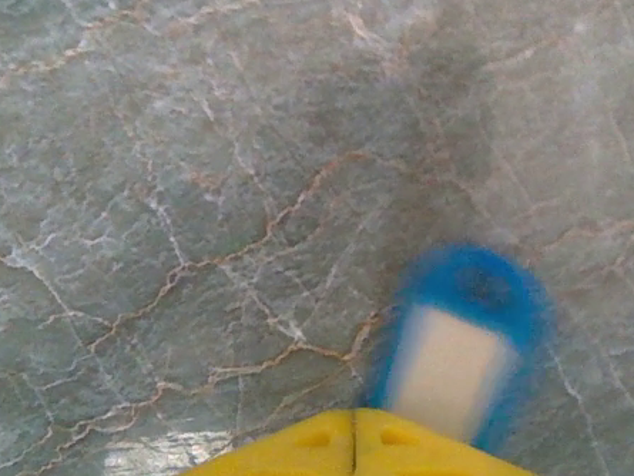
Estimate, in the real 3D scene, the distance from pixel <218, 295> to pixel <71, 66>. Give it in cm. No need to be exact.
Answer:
I get 4 cm.
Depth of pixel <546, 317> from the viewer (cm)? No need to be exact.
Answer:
Its depth is about 9 cm.
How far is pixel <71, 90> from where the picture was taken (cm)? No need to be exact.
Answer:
9 cm, roughly.
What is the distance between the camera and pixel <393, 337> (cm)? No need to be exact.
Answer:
Roughly 9 cm.
